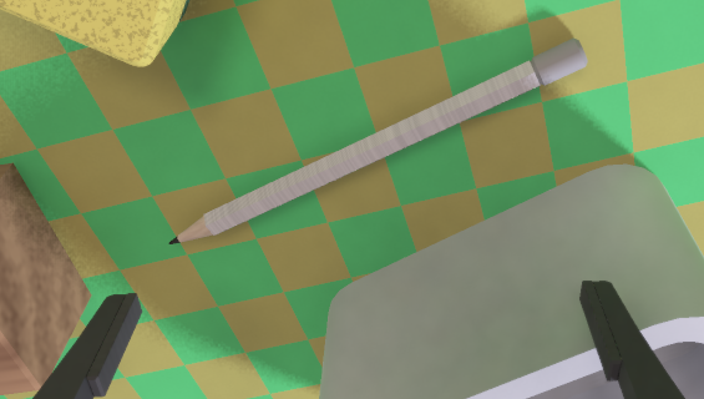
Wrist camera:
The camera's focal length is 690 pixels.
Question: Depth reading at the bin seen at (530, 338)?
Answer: approx. 162 millimeters

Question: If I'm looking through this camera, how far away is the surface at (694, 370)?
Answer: approx. 225 millimeters

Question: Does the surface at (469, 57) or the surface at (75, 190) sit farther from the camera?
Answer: the surface at (75, 190)

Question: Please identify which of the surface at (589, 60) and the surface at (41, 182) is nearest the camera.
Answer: the surface at (589, 60)

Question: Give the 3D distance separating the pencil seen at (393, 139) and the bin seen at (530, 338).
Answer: approx. 62 millimeters

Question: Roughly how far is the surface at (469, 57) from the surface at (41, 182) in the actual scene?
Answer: approx. 126 millimeters

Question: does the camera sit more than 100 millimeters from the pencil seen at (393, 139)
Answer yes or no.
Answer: yes

